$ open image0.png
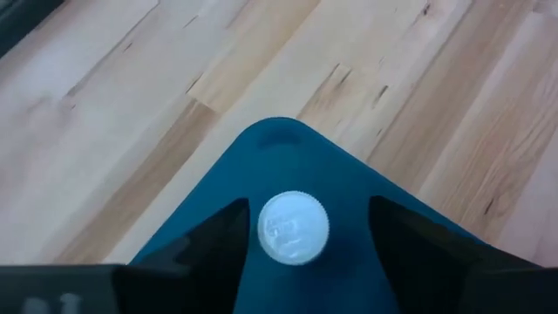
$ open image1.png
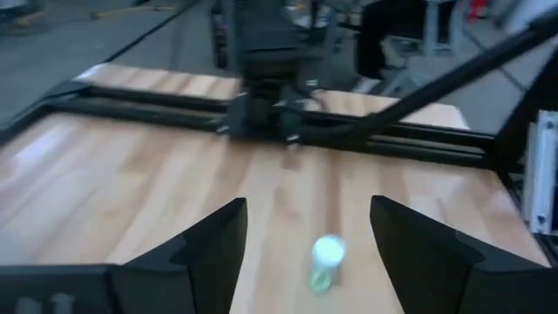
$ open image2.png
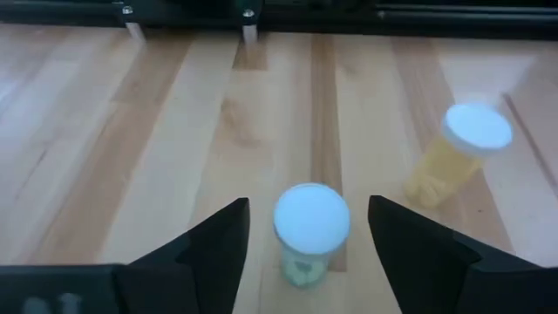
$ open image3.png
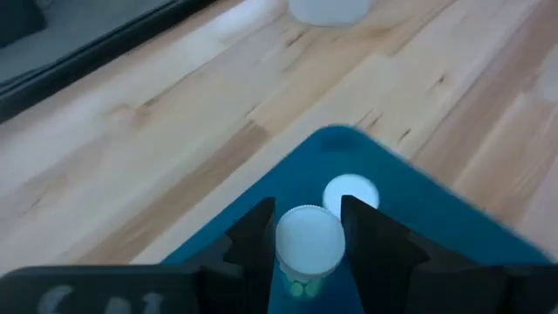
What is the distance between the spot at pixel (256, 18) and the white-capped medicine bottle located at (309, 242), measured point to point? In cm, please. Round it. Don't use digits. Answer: thirty-two centimetres
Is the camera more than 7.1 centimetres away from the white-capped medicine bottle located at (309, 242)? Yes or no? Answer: yes
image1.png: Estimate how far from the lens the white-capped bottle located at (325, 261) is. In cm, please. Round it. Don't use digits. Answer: twenty-four centimetres
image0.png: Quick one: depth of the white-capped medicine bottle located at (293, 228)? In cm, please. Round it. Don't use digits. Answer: ten centimetres
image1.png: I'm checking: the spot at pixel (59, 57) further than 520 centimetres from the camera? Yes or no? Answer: no
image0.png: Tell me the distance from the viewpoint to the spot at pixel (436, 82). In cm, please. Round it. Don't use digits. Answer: eighteen centimetres
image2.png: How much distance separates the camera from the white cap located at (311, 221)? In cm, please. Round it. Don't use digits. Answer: ten centimetres
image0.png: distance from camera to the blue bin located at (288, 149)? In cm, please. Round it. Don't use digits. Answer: twelve centimetres
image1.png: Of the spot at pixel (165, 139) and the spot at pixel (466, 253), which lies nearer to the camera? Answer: the spot at pixel (466, 253)
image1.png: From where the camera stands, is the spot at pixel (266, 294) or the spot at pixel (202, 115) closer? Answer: the spot at pixel (266, 294)
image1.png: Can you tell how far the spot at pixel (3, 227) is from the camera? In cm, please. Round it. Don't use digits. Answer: thirty-one centimetres
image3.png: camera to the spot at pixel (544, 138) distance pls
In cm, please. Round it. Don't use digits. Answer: twenty-two centimetres
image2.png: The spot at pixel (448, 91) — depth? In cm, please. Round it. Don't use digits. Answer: twenty-two centimetres
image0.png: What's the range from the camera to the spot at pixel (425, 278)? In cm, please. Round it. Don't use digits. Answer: seven centimetres
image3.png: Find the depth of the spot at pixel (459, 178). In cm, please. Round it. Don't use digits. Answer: twenty-one centimetres
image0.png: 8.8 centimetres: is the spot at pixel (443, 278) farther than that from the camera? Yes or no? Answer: no
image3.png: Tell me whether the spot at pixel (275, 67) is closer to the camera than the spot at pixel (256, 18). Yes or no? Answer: yes
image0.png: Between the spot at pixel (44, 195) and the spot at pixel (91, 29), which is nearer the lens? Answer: the spot at pixel (44, 195)
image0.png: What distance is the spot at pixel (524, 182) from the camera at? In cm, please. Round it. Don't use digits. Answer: fifteen centimetres
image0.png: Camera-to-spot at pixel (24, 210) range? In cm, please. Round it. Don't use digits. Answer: twenty centimetres
